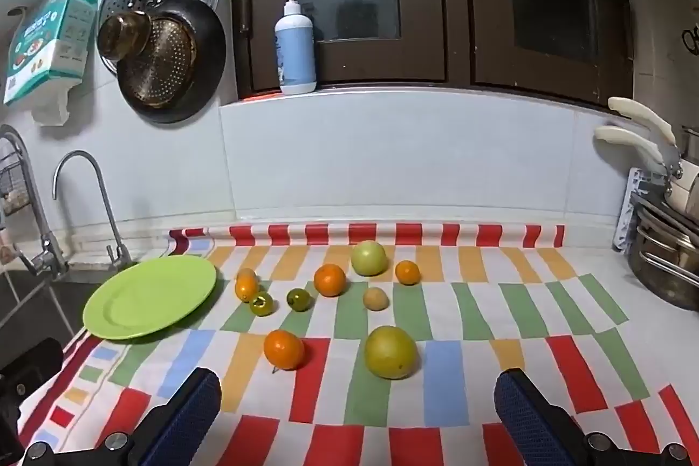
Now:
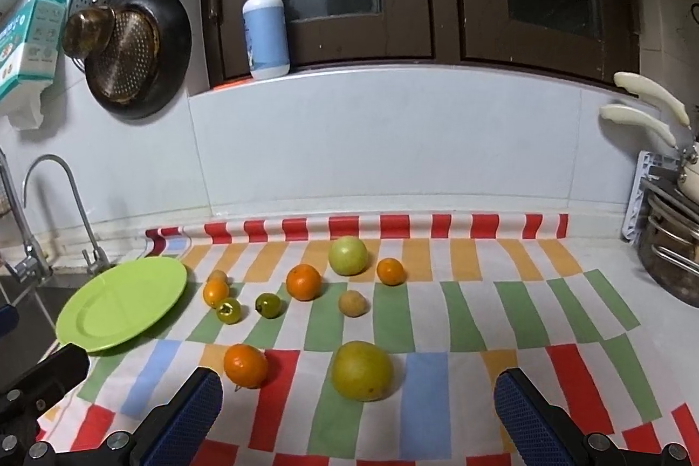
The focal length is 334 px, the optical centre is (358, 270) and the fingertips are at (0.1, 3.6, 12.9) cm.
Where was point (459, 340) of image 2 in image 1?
[470, 330]
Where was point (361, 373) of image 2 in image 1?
[392, 351]
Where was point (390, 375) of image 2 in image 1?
[414, 356]
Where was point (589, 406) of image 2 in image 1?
[584, 387]
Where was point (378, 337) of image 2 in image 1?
[400, 327]
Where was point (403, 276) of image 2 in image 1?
[418, 277]
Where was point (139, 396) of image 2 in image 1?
[175, 380]
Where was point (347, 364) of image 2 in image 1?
[379, 345]
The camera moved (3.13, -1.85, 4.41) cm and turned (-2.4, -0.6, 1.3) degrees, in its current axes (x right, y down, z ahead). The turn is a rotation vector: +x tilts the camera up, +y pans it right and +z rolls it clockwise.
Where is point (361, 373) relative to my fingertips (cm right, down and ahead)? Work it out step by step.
In image 1: (392, 351)
Lens distortion: small
Corrected for the turn = (392, 351) rotated by (2.4, 0.6, -1.3) degrees = (397, 336)
Parallax in y = 336 − 373 = -37 px
Pixels from centre = 336 − 270 = 66 px
Depth = (focal length × move down − pixels from centre × move ahead) ÷ parallax = (334 × (-1.85) − 66 × 4.41) ÷ (-37) = (-617.9 − 291.06) ÷ (-37) = -908.96 ÷ (-37) = 24.6 cm
Right of the camera ≈ 0.3 cm
Down from the camera ≈ 7.8 cm
Offset = (right, down, depth) − fingertips = (0.3, 7.8, 24.6) − (0.1, 3.6, 12.9) = (0.2, 4.2, 11.7) cm
Is that point where the fingertips would close? no
